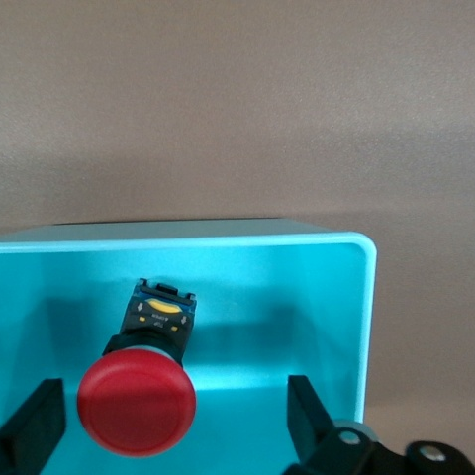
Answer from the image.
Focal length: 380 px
forward gap from the fingertips along the approach axis to the blue bin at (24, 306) (millimetres):
13
end effector lateral offset to the red button (millimetres):
10 left
the blue bin lateral offset from jaws (millimetres):
71 left
